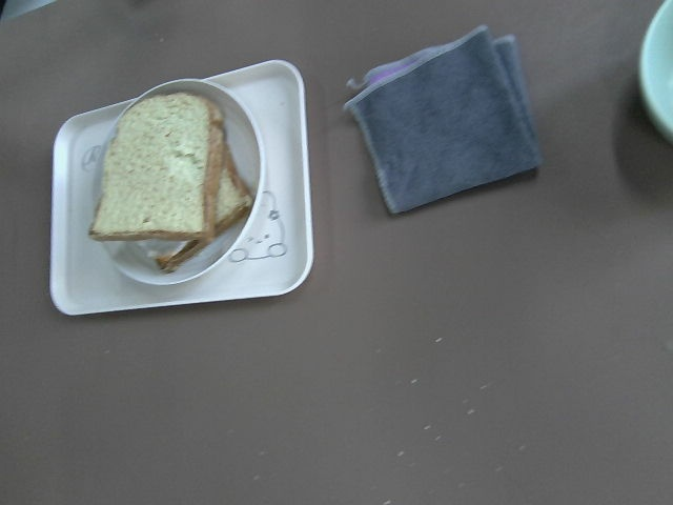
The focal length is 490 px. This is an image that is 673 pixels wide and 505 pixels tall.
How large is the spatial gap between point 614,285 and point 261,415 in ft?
0.970

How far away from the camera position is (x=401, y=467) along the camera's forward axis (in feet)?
1.237

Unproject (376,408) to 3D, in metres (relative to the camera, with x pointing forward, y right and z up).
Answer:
(0.388, 0.031, -0.126)

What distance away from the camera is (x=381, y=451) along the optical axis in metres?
0.383

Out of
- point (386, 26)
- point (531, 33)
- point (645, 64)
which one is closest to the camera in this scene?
point (645, 64)

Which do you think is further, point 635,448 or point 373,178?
point 373,178

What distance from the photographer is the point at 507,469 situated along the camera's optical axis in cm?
35.5

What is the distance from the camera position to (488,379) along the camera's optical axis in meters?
0.367

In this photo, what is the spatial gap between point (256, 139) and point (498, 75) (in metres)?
0.211

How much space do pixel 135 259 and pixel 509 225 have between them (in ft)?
1.116

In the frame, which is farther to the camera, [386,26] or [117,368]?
[117,368]

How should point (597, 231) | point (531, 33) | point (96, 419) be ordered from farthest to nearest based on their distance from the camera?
1. point (96, 419)
2. point (531, 33)
3. point (597, 231)

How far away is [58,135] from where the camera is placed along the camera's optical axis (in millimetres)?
506

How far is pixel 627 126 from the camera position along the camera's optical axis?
358mm

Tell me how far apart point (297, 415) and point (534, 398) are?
187mm

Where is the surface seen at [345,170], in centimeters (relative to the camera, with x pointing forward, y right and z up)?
(41.9, 0.7, 6.9)

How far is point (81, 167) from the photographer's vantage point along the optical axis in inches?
19.76

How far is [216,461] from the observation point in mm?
421

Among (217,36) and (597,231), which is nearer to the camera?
(597,231)

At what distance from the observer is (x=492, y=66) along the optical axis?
0.380 m

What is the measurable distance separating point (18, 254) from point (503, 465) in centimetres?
50.8

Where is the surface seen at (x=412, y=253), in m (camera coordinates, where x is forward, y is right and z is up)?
(0.395, 0.061, -0.002)

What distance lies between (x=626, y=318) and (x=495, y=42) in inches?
9.18
